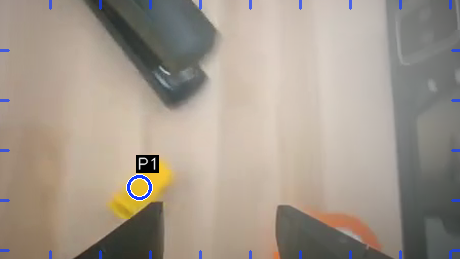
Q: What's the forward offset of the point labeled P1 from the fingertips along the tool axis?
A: That'd be 0.062 m.
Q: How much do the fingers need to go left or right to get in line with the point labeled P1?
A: That's 0.037 m left.
